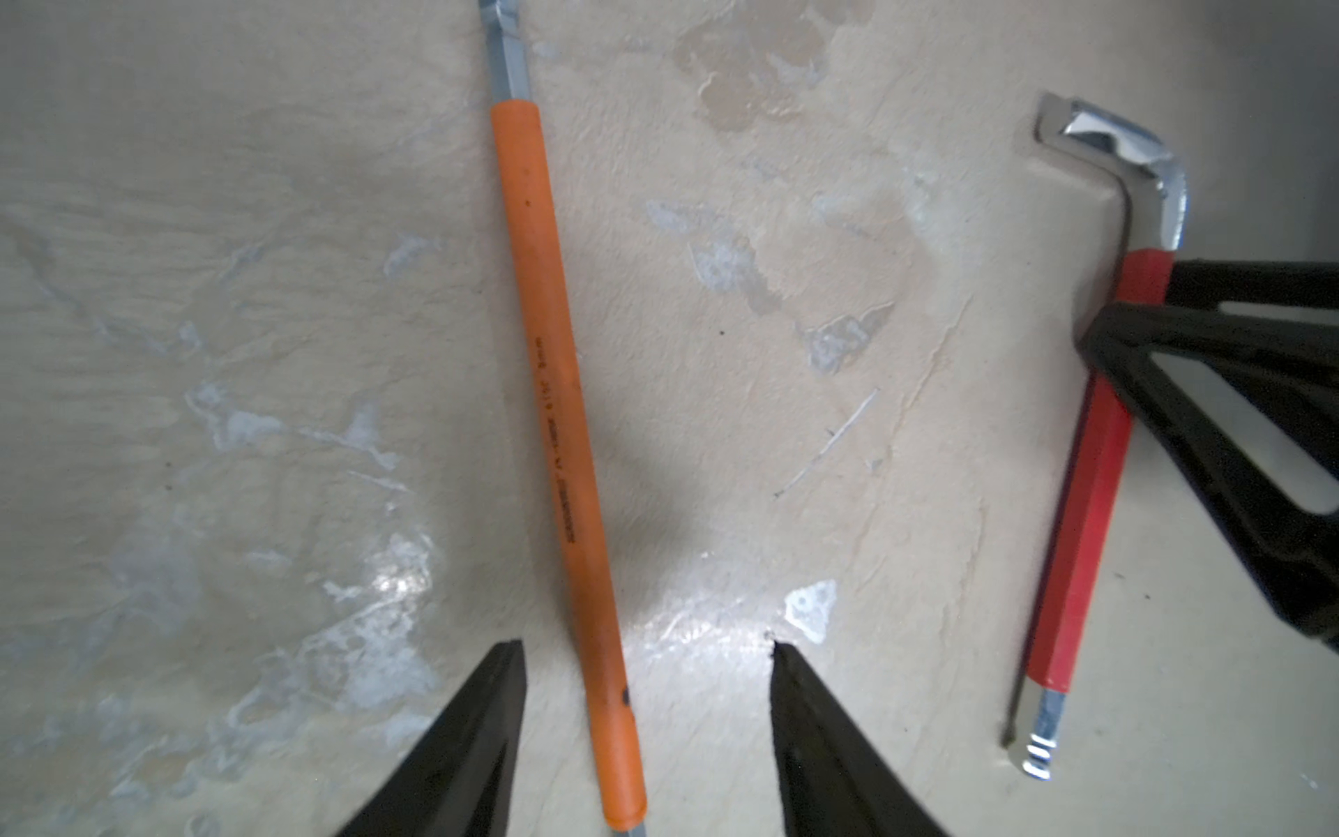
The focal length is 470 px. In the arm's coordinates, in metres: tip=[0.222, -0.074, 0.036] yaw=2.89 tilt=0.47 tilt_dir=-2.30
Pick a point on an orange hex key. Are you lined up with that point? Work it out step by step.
Orange hex key: pixel (558, 406)
Where the gripper would land: (623, 631)
Error right in the image ≈ -0.015 m
Error up in the image ≈ 0.050 m
Image right, in the arm's axes = (cos(yaw), sin(yaw)) = (cos(2.89), sin(2.89)) = (-0.969, 0.249)
Image up, in the arm's axes = (-sin(yaw), cos(yaw)) = (-0.249, -0.969)
Move = error right · image right + error up · image up = -0.015 · (-0.969, 0.249) + 0.050 · (-0.249, -0.969) = (0.002, -0.052) m
New position = tip + move = (0.222, -0.074) + (0.002, -0.052) = (0.224, -0.126) m
Distance to move = √(0.002² + (-0.052)²) = 0.052 m
Lined up (within 0.02 m)? 0.052 ≥ 0.02, so no
